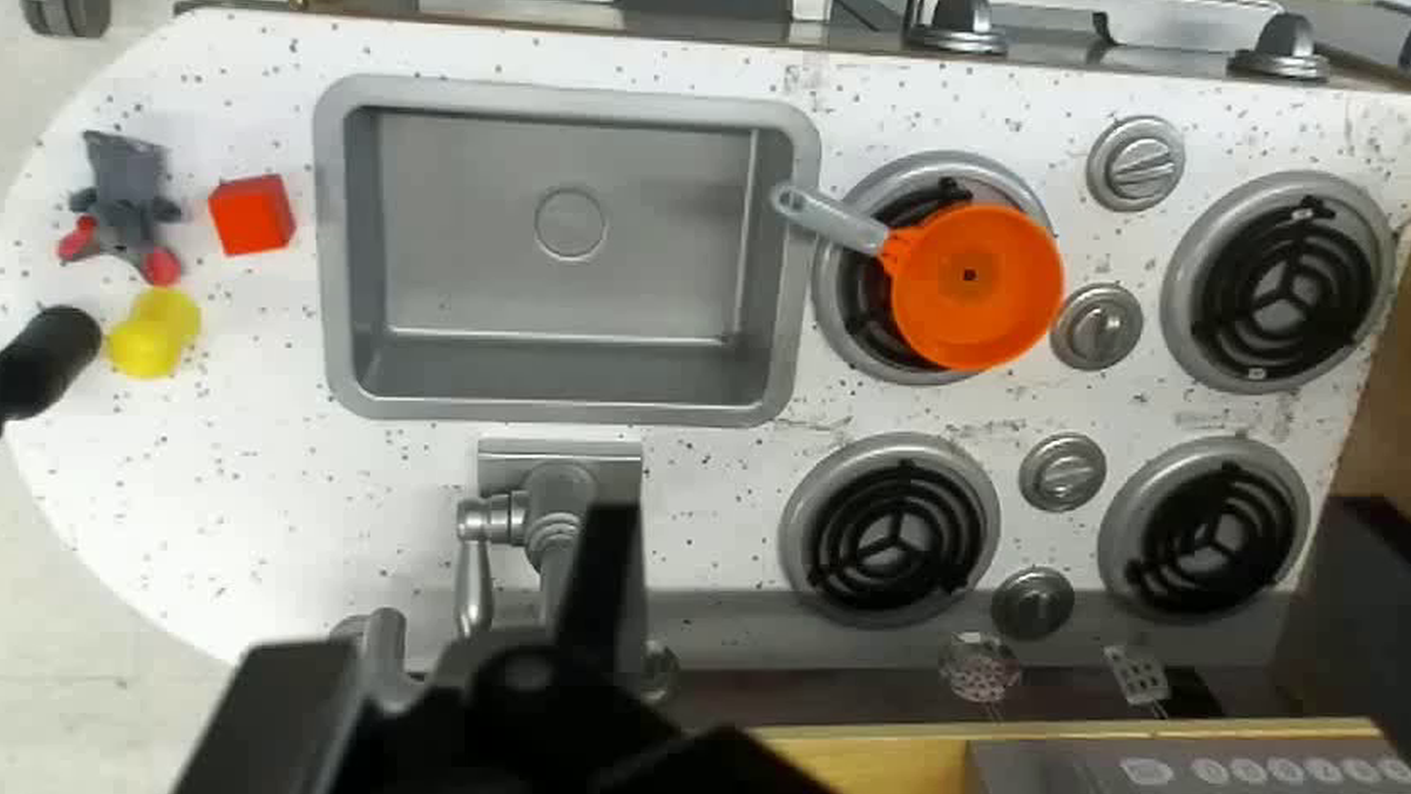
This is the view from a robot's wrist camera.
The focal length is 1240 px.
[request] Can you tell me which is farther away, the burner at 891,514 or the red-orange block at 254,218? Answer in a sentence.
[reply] Out of the burner at 891,514 and the red-orange block at 254,218, the one further from the camera is the burner.
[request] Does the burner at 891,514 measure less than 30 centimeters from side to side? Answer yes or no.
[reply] yes
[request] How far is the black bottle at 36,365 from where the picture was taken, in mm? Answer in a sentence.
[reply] The range from the camera to the black bottle at 36,365 is 585 millimeters.
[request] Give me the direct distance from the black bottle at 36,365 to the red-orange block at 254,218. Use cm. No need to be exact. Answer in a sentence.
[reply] From the black bottle at 36,365 to the red-orange block at 254,218 it is 12 centimeters.
